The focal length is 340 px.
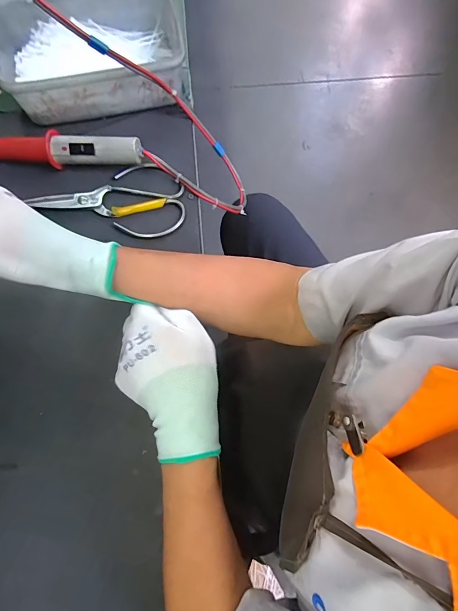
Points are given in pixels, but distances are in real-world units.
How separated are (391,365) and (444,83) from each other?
1.777 m

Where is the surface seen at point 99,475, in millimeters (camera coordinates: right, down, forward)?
(-137, 181, 352)

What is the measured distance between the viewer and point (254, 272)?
1.095 ft

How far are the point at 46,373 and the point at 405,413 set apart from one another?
1.200 feet

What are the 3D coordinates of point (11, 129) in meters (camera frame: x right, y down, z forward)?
(-0.291, -0.233, 0.464)

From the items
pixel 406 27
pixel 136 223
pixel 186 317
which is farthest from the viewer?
pixel 406 27

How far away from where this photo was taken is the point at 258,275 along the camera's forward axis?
1.092 feet

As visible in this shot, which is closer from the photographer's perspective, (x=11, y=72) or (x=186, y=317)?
(x=186, y=317)

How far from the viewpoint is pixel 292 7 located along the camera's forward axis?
1627mm

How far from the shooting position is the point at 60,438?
36.2cm

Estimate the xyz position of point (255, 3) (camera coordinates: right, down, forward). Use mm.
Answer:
(116, -1326, 1577)

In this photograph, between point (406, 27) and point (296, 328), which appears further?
point (406, 27)

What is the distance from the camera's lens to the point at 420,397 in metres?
0.200

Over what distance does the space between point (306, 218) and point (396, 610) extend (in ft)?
4.199

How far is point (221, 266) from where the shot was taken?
326mm

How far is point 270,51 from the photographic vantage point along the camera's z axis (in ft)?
5.524

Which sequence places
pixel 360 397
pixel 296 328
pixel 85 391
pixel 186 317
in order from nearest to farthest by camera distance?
pixel 360 397 → pixel 186 317 → pixel 296 328 → pixel 85 391

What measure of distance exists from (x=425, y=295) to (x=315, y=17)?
196.0 centimetres

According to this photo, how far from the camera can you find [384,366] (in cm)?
22.7

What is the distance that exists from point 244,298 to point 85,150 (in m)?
0.275

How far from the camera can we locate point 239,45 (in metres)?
1.617

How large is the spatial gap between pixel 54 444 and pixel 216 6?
6.185 ft

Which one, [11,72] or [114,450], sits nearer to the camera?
[114,450]
